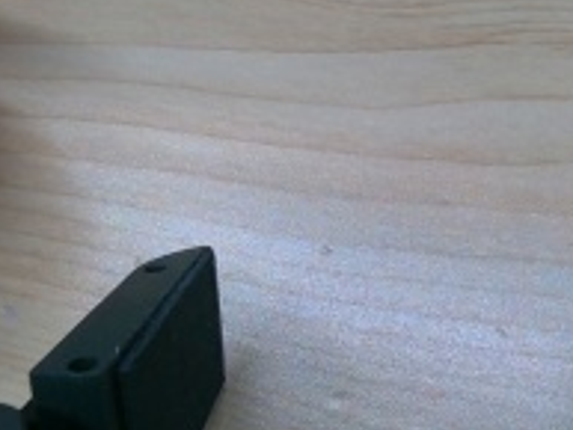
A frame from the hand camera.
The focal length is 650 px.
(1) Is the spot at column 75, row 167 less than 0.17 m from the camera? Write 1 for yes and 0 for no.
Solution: 1
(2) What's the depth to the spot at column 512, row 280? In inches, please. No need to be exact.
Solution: Estimated at 4 in.
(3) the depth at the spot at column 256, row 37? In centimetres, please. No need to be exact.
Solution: Maybe 15 cm.
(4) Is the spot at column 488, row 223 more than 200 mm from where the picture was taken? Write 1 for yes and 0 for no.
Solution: 0
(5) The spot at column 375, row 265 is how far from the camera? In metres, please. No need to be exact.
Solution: Somewhere near 0.11 m.
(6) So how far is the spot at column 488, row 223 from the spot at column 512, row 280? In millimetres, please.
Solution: Estimated: 12 mm.
